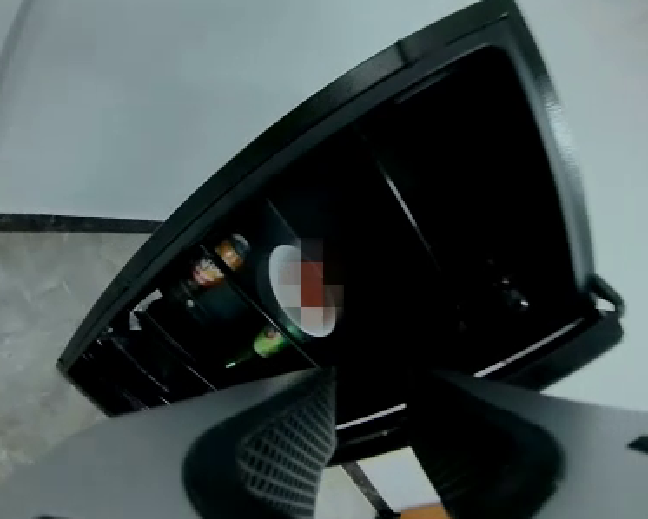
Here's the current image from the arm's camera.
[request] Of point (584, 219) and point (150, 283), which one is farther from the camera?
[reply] Point (150, 283)
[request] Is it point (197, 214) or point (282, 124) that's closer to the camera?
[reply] Point (282, 124)
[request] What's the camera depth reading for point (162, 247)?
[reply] 269 millimetres
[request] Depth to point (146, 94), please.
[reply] 444 millimetres
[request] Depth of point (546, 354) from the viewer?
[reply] 234 millimetres
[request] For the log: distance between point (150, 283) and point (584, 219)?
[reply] 502 millimetres
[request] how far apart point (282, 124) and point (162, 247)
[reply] 183 millimetres
